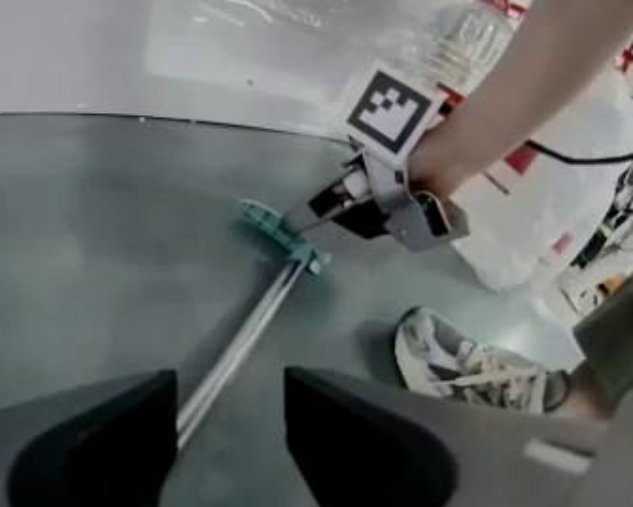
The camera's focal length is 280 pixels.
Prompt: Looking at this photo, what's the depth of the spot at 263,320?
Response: about 25 cm

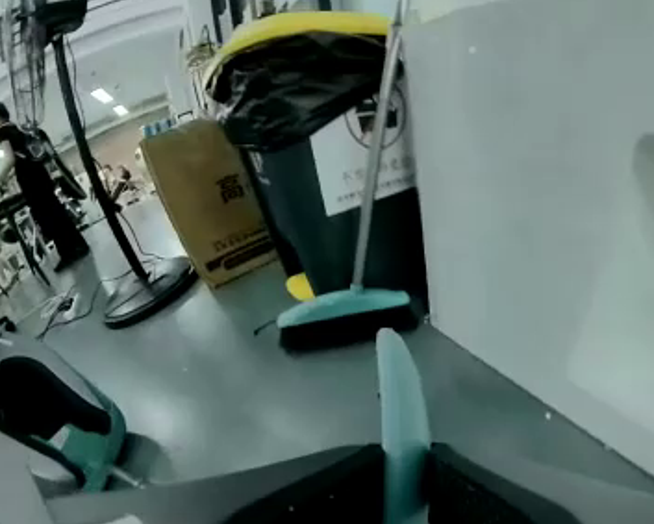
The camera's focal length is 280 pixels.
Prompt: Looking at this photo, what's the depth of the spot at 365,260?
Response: about 52 cm

